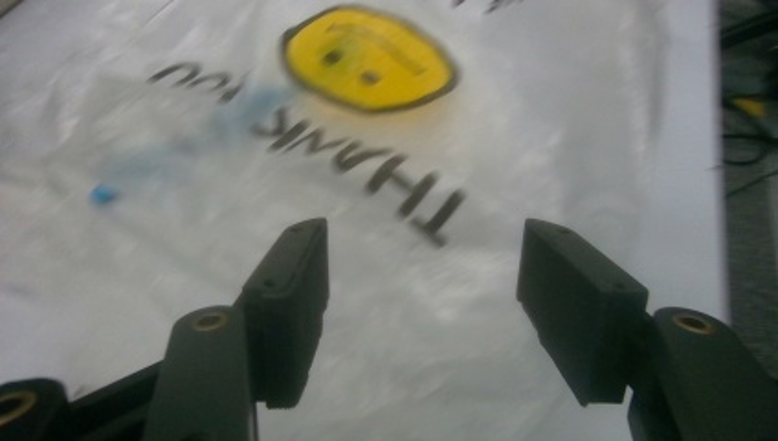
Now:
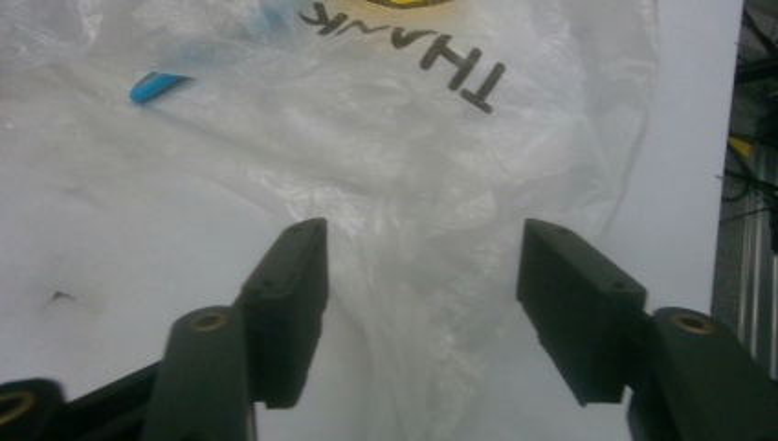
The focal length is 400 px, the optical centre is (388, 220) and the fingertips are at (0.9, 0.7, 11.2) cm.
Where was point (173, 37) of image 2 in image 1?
[126, 148]
